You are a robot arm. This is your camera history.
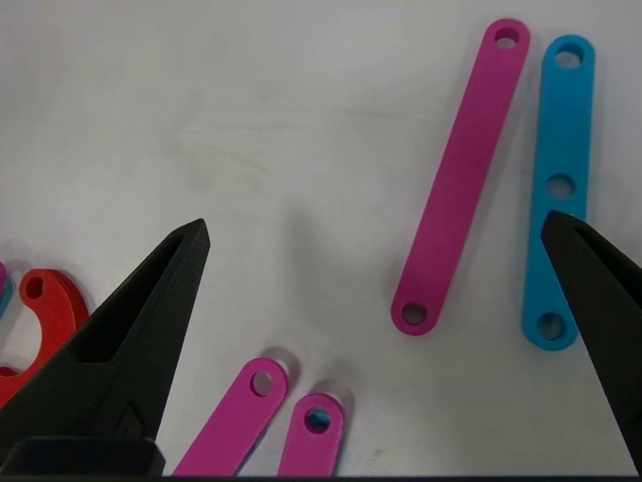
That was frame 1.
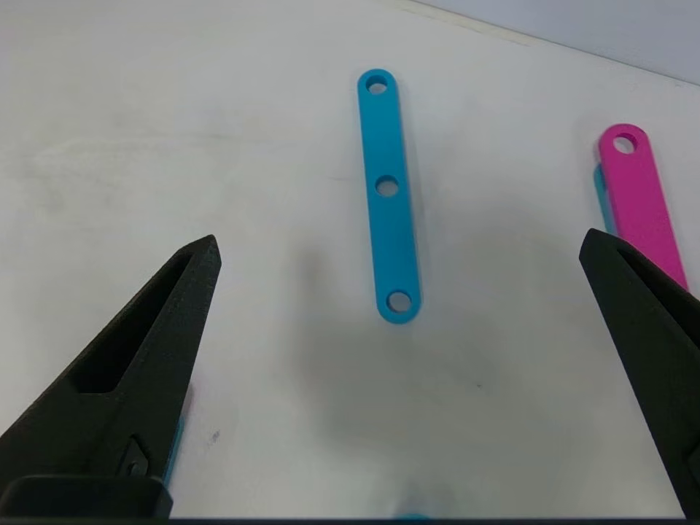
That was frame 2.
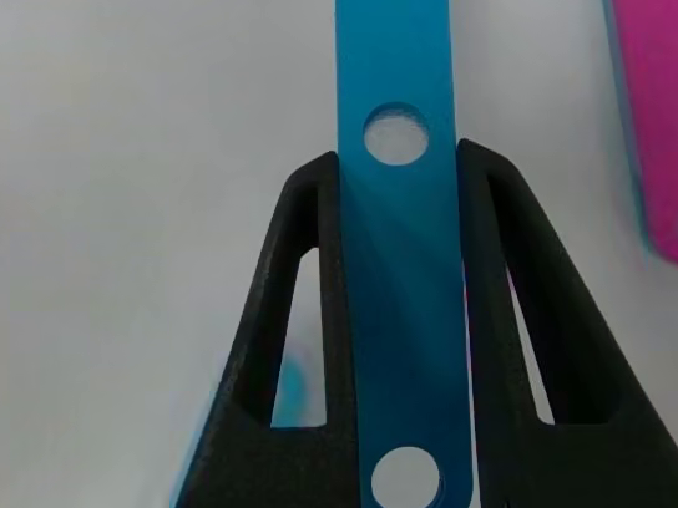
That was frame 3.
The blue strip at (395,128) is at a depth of 15.0 centimeters.
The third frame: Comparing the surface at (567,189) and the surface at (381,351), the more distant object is the surface at (567,189).
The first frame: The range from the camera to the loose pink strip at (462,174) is 16.1 centimeters.
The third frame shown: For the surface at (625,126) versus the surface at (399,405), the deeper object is the surface at (625,126).
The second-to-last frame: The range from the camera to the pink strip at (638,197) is 18.5 centimeters.
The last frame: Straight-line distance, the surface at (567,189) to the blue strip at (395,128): 7.0 centimeters.
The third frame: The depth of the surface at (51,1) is 21.9 centimeters.
